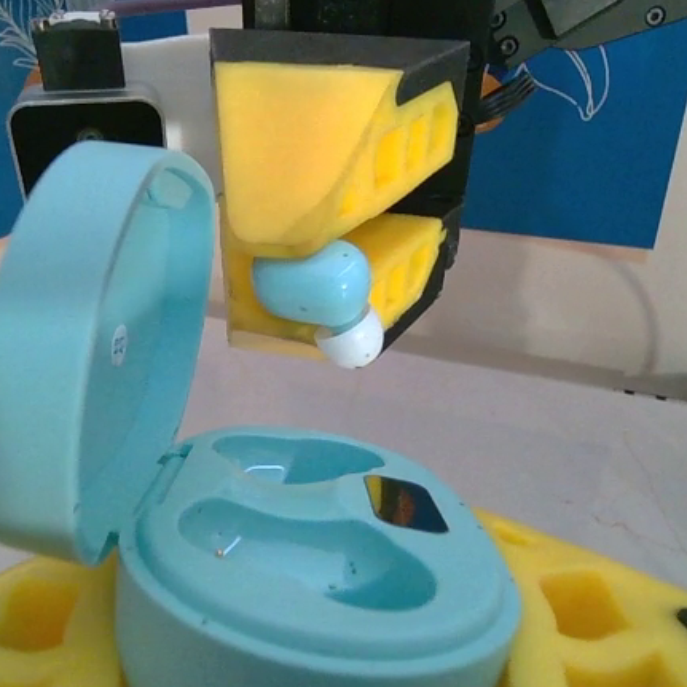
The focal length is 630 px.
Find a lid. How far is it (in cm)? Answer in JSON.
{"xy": [72, 427], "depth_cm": 5.4}
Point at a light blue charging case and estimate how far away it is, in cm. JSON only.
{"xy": [298, 563], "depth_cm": 6.7}
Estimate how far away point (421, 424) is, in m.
0.580
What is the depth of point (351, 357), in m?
0.113
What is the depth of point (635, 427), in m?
0.568
